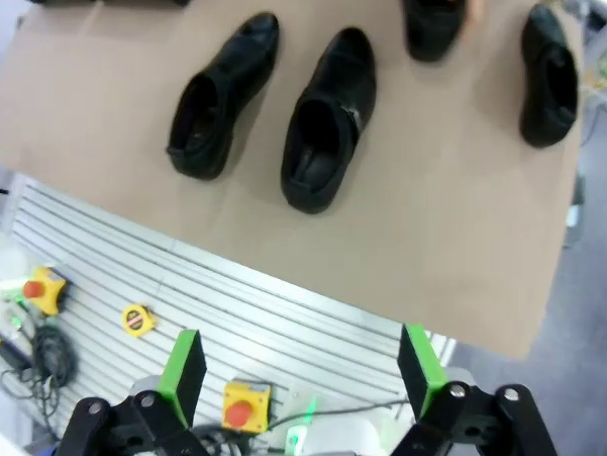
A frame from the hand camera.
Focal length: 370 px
Prompt: What distance separates pixel (45, 239) from the camera? [centimetres] Roughly is fine.
Response: 69 cm

Prompt: Which is nearer in depth, pixel (161, 39) or pixel (369, 116)?
Response: pixel (369, 116)

Prompt: Compute the depth of pixel (606, 284) in camera coordinates. [centimetres] Roughly is fine.
Response: 121 cm

Prompt: What is the distance between the camera and pixel (390, 18)? [centimetres] Roughly is fine.
Response: 49 cm

Prompt: Depth of pixel (165, 134) from the viewer? [centimetres] Roughly is fine.
Response: 52 cm

